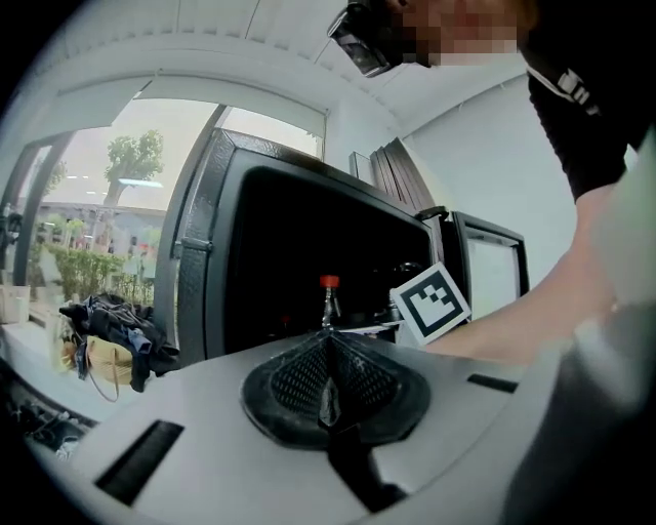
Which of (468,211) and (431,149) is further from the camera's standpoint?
(431,149)

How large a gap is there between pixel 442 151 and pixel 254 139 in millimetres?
1998

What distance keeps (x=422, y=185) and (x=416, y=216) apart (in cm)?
53.5

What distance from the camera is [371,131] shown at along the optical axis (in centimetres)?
123.0

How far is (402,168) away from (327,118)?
44.03 inches

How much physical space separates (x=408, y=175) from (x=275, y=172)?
31.69 inches

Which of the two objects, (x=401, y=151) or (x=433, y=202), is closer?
(x=433, y=202)

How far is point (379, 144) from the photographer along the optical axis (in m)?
1.238

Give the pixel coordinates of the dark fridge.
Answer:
(200, 256)

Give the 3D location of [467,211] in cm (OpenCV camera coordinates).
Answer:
(123.6, -44.2, 107.3)

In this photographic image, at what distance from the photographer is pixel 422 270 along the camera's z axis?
0.281 m

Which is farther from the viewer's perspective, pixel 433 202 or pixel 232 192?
pixel 433 202

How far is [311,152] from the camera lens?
1179mm

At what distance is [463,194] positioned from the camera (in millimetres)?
1098

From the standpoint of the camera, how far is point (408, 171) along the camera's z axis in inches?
27.40

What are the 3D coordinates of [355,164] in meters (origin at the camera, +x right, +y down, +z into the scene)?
(0.172, -0.642, 0.922)

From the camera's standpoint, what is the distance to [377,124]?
1.356 metres

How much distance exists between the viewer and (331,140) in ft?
3.584
